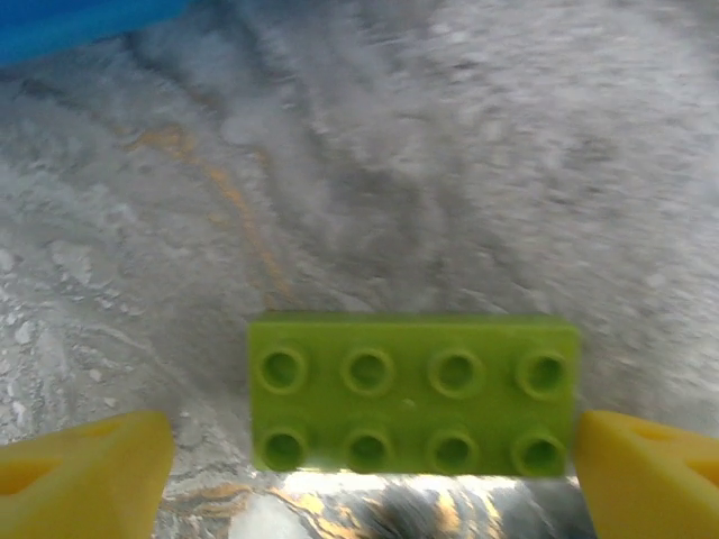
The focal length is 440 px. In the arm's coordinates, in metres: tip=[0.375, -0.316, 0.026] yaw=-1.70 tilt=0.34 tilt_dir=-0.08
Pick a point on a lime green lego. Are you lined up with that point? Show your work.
Lime green lego: at (412, 392)
Where the gripper would land: (371, 435)
Error right in the picture ≈ 0.007 m
Error up in the picture ≈ 0.013 m
Picture right, in the arm's axes = (cos(yaw), sin(yaw)) = (cos(-1.70), sin(-1.70)) = (-0.129, -0.992)
Picture up, in the arm's axes = (-sin(yaw), cos(yaw)) = (0.992, -0.129)
Move = error right × picture right + error up × picture up = 0.007 × (-0.129, -0.992) + 0.013 × (0.992, -0.129) = (0.012, -0.009) m
Target = tip + move = (0.375, -0.316) + (0.012, -0.009) = (0.387, -0.325) m
Distance to move = √(0.012² + (-0.009)²) = 0.015 m
Lined up (within 0.02 m)? 0.015 < 0.02, so yes
